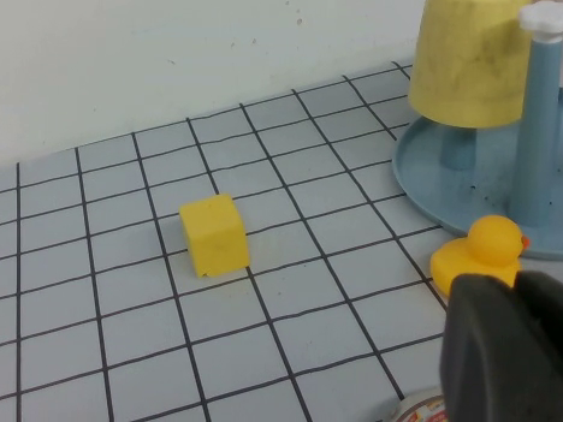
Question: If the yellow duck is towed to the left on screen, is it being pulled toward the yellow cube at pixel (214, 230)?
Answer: yes

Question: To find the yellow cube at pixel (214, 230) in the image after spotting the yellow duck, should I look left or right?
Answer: left

